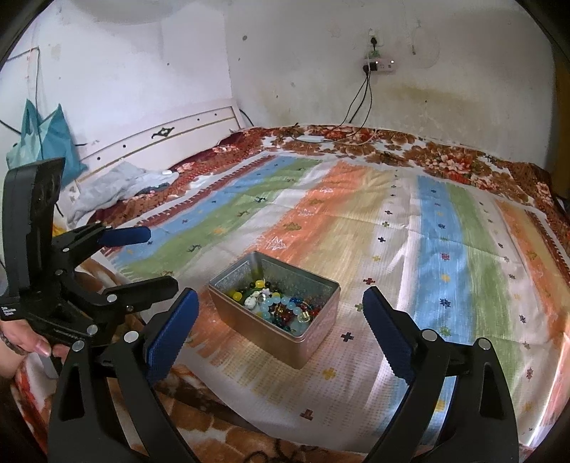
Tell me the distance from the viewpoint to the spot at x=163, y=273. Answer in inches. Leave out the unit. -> 14.7
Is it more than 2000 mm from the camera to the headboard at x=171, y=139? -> No
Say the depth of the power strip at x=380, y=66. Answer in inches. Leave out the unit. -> 30.8
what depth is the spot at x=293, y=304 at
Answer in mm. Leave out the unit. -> 290
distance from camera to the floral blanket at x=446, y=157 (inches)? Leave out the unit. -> 30.2
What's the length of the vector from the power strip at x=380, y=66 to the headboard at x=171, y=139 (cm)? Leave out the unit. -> 115.3
